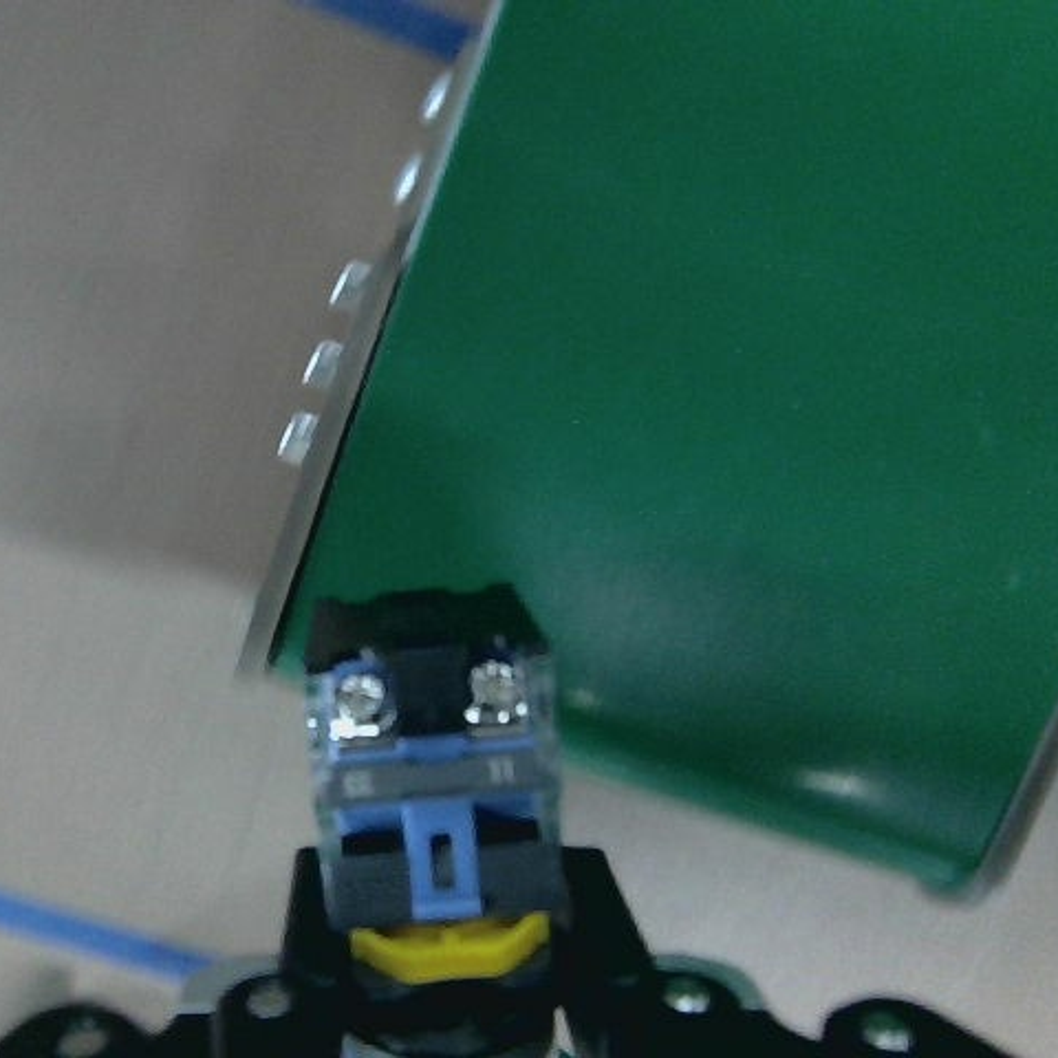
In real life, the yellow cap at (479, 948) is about 2 centimeters long.
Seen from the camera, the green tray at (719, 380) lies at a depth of 19 centimeters.
